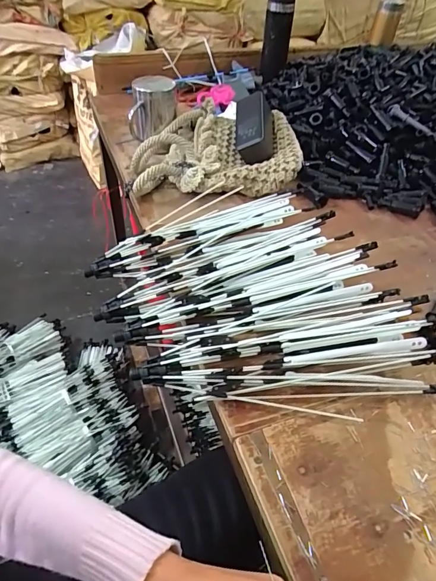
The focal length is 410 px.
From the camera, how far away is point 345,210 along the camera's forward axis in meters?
0.679

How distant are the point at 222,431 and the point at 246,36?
193.3cm

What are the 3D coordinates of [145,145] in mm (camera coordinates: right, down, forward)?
(-119, -237, 677)

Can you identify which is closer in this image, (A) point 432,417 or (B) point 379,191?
(A) point 432,417

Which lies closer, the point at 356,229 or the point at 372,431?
the point at 372,431

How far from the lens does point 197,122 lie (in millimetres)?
774

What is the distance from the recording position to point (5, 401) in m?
1.045

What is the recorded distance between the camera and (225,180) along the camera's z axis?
2.192 ft

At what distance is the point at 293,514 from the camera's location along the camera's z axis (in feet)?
1.162

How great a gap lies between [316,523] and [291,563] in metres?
0.039

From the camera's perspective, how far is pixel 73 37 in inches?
71.59

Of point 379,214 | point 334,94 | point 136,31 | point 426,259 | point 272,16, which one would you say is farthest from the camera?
point 136,31

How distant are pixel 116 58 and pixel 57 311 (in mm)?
847

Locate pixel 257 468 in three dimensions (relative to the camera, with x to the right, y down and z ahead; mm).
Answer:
(36, 163, 381)

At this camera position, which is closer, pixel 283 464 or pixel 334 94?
pixel 283 464

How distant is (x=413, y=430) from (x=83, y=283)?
4.320 feet

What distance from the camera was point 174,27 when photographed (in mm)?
1812

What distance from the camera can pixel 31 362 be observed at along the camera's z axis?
1.167 m

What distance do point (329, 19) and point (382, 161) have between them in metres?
1.534

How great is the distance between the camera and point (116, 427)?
3.315ft

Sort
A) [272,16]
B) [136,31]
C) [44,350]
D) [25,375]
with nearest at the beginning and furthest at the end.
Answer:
[272,16]
[25,375]
[44,350]
[136,31]

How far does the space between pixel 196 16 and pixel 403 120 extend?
54.86 inches

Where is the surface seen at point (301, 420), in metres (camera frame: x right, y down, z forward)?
(0.084, 0.130, 0.416)
